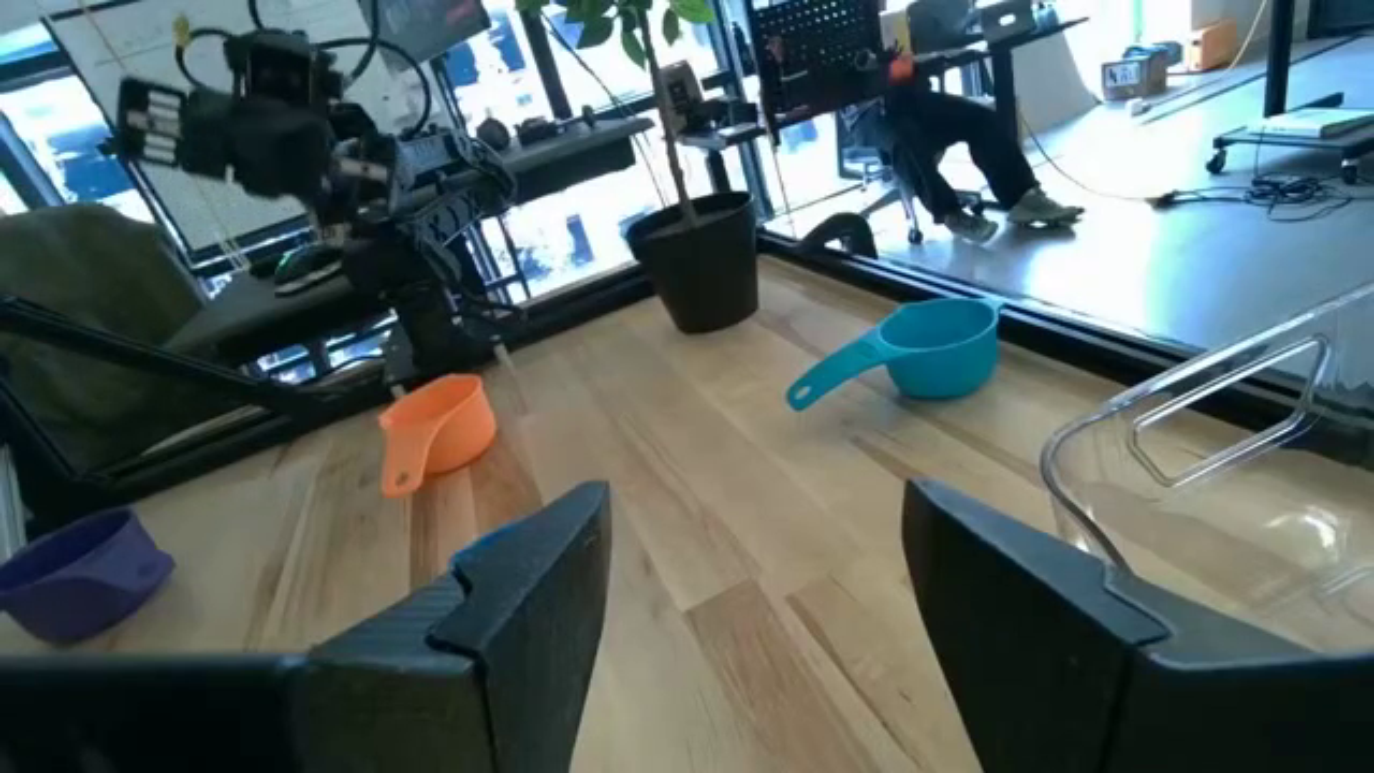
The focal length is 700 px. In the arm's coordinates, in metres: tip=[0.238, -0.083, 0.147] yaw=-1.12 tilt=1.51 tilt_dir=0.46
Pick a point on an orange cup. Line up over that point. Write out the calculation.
Orange cup: pixel (436, 421)
Where the gripper would land: below the image
Error right in the image ≈ -0.239 m
Error up in the image ≈ 0.364 m
Image right, in the arm's axes = (cos(yaw), sin(yaw)) = (cos(-1.12), sin(-1.12)) = (0.436, -0.900)
Image up, in the arm's axes = (-sin(yaw), cos(yaw)) = (0.900, 0.436)
Move = error right × image right + error up × image up = -0.239 × (0.436, -0.900) + 0.364 × (0.900, 0.436) = (0.223, 0.374) m
New position = tip + move = (0.238, -0.083) + (0.223, 0.374) = (0.461, 0.291) m
Length of the move = √(0.223² + 0.374²) = 0.435 m
Lined up before moving (within 0.02 m)? 0.435 ≥ 0.02, so no
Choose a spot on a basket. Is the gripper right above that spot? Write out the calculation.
Basket: pixel (1224, 507)
Where the gripper would land: below the image
Error right in the image ≈ 0.178 m
Error up in the image ≈ 0.155 m
Image right, in the arm's axes = (cos(yaw), sin(yaw)) = (cos(-1.12), sin(-1.12)) = (0.436, -0.900)
Image up, in the arm's axes = (-sin(yaw), cos(yaw)) = (0.900, 0.436)
Move = error right × image right + error up × image up = 0.178 × (0.436, -0.900) + 0.155 × (0.900, 0.436) = (0.217, -0.093) m
New position = tip + move = (0.238, -0.083) + (0.217, -0.093) = (0.455, -0.176) m
Length of the move = √(0.217² + (-0.093)²) = 0.236 m
Lined up (within 0.02 m)? 0.236 ≥ 0.02, so no
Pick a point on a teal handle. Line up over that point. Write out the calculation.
Teal handle: pixel (866, 353)
Where the gripper would land: below the image
Error right in the image ≈ 0.064 m
Error up in the image ≈ 0.299 m
Image right, in the arm's axes = (cos(yaw), sin(yaw)) = (cos(-1.12), sin(-1.12)) = (0.436, -0.900)
Image up, in the arm's axes = (-sin(yaw), cos(yaw)) = (0.900, 0.436)
Move = error right × image right + error up × image up = 0.064 × (0.436, -0.900) + 0.299 × (0.900, 0.436) = (0.297, 0.073) m
New position = tip + move = (0.238, -0.083) + (0.297, 0.073) = (0.535, -0.010) m
Length of the move = √(0.297² + 0.073²) = 0.306 m
Lined up before moving (within 0.02 m)? 0.306 ≥ 0.02, so no
